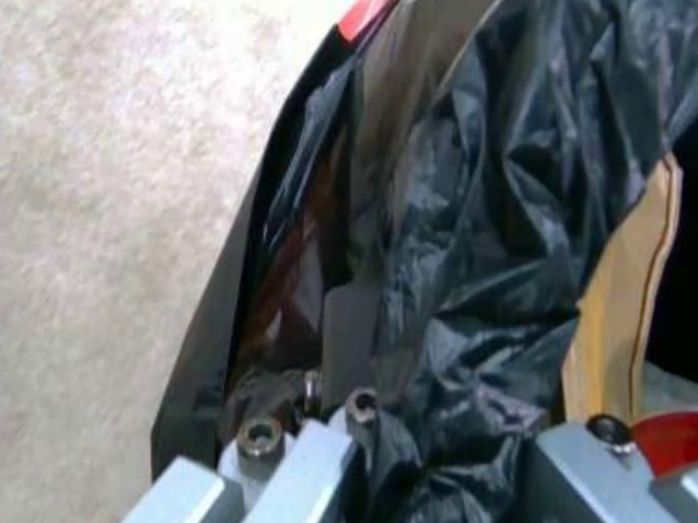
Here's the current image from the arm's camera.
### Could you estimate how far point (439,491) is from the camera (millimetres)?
88 millimetres.

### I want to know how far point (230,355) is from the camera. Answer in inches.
5.6 inches.

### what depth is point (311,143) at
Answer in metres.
0.151 metres.

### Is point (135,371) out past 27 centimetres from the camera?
Yes.

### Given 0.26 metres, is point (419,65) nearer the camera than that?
Yes.

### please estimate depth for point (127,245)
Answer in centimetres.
41.8 centimetres.

